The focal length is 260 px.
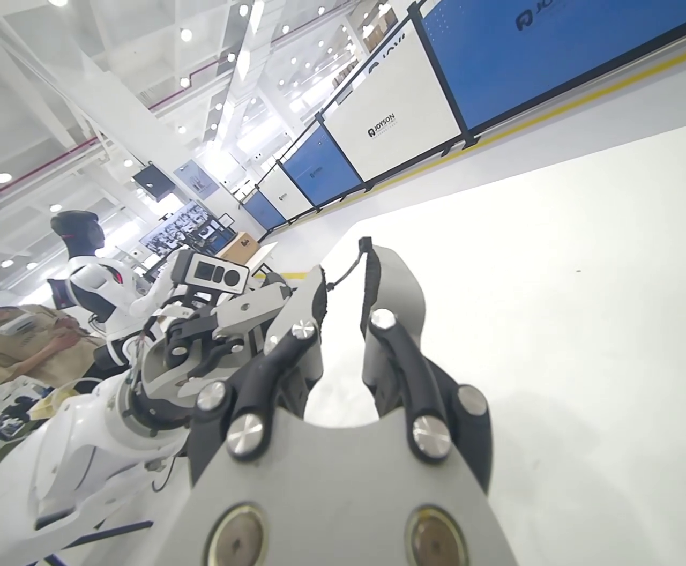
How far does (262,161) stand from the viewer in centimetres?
555.8

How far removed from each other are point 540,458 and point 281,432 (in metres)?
0.20

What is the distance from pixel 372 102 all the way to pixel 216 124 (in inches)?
190.18

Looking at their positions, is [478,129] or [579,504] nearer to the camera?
[579,504]

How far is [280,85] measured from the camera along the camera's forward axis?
527.7 cm

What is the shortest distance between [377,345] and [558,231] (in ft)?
1.04

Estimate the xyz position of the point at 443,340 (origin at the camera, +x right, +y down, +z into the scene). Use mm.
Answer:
(110, 81, 276)

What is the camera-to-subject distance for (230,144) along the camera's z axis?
541.6 cm

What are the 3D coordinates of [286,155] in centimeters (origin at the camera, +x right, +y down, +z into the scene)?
(-87.8, -164.9, 344.9)

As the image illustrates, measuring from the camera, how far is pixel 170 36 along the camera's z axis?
446.3 centimetres

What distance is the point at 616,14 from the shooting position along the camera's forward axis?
134.3 centimetres

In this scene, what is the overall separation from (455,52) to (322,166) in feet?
6.12

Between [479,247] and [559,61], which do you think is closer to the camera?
[479,247]

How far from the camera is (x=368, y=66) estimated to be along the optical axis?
7.005 ft

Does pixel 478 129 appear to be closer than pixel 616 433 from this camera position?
No

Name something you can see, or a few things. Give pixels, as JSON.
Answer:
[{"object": "zip tie", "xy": [364, 246]}]

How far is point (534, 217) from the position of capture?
1.049ft

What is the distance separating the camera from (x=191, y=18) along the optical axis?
4423 mm
